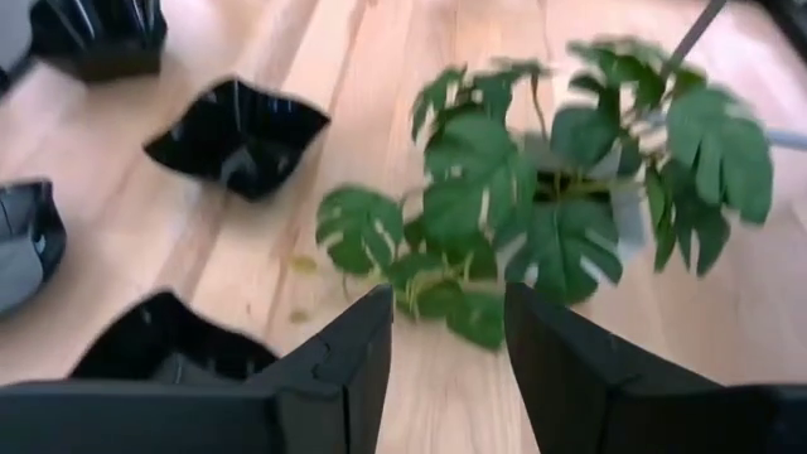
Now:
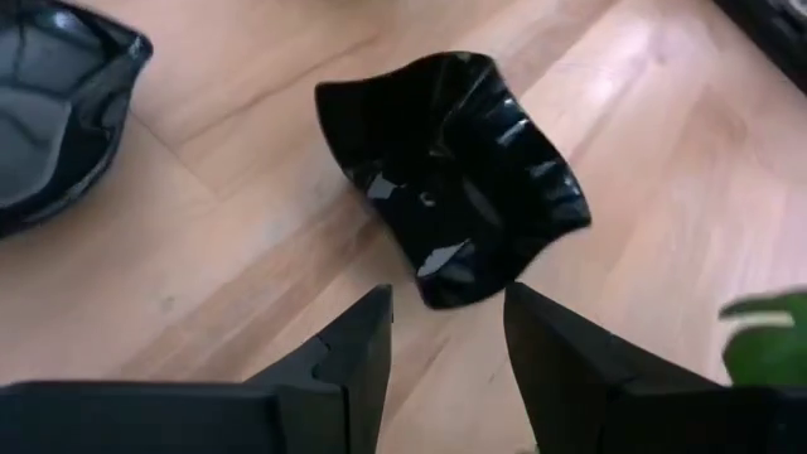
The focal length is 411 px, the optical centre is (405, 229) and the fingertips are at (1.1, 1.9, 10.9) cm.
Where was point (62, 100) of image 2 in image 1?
[26, 230]
